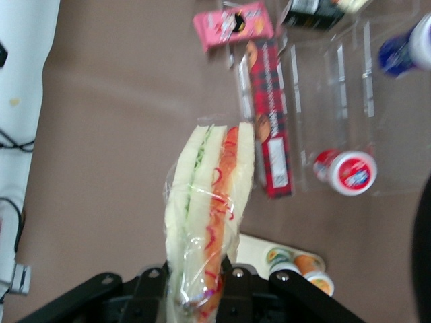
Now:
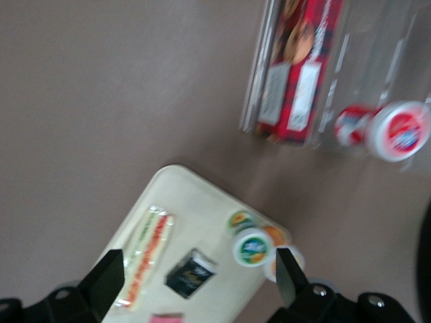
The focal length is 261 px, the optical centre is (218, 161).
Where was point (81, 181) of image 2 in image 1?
[149, 256]
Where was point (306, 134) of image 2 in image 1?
[291, 187]
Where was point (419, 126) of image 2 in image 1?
[365, 165]
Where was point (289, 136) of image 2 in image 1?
[277, 192]
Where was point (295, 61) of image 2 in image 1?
[262, 140]
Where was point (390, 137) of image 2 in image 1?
[344, 180]
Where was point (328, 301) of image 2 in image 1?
on the gripper
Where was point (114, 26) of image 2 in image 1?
[142, 146]
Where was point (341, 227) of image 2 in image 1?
[370, 240]
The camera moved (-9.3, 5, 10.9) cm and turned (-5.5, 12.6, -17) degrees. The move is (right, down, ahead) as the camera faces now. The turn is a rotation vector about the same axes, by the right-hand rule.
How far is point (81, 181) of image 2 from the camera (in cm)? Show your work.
Match in image 1: (149, 256)
Lens distortion: small
Without the rotation = (149, 256) rotated by (5.5, -12.6, 17) degrees = (62, 202)
Shift in y = 202 - 181 = 21 px
Pixels from centre = 202 - 161 = 41 px
Depth = (focal length * move down - pixels from centre * move ahead) / shift = (261 * 5 - 41 * 10.9) / 21 = (1305 - 446.9) / 21 = 858.1 / 21 = 40.9 cm
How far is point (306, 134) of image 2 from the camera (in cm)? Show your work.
Match in image 1: (291, 187)
Lens distortion: small
Without the rotation = (291, 187) rotated by (5.5, -12.6, 17) degrees = (226, 173)
Shift in x = 226 - 306 = -80 px
Pixels from centre = 226 - 218 = 8 px
Depth = (focal length * move right - pixels from centre * move ahead) / shift = (261 * (-9.3) - 8 * 10.9) / (-80) = (-2427.3 - 87.2) / (-80) = -2514.5 / (-80) = 31.4 cm
